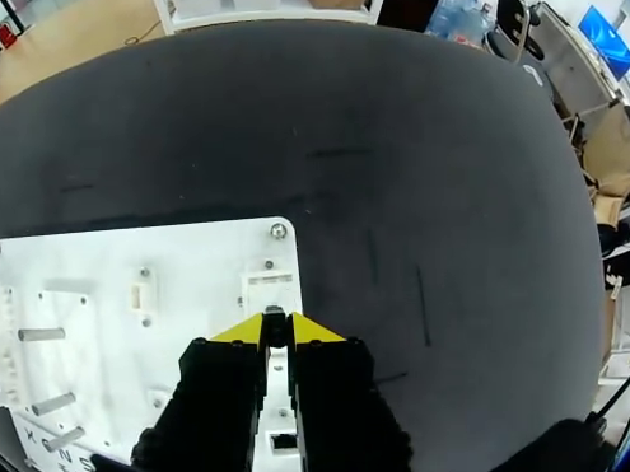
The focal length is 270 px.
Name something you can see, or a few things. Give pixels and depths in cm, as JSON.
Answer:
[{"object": "small white socket block", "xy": [265, 293], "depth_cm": 13.1}]

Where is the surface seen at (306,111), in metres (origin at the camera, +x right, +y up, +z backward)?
(-0.005, 0.094, -0.189)

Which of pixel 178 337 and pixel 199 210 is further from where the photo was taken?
pixel 199 210

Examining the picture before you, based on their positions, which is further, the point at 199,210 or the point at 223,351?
the point at 199,210

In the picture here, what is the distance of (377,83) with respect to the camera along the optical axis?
0.677 feet

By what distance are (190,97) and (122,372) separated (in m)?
0.21

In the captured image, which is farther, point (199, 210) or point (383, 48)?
point (383, 48)

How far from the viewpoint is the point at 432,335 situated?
161 millimetres

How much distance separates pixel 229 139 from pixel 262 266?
0.309 ft

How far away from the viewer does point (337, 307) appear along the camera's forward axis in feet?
0.52

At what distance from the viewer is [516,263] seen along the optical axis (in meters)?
0.18

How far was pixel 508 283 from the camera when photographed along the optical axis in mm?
177

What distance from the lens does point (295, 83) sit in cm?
19.5

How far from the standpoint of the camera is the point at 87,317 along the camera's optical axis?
0.12 metres

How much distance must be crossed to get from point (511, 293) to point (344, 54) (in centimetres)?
25.9

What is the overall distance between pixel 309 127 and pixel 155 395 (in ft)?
0.69

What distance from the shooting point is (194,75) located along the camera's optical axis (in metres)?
0.19

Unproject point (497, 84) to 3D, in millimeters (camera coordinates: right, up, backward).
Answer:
(236, 182, -241)
